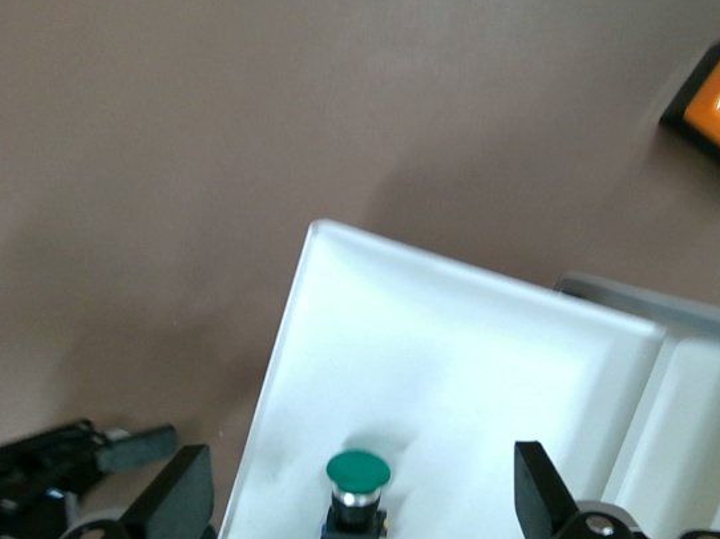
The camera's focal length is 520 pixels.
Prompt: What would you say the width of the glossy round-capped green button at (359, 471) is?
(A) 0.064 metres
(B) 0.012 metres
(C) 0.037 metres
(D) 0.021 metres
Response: C

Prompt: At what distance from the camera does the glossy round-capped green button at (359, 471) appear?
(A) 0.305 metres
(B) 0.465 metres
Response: A

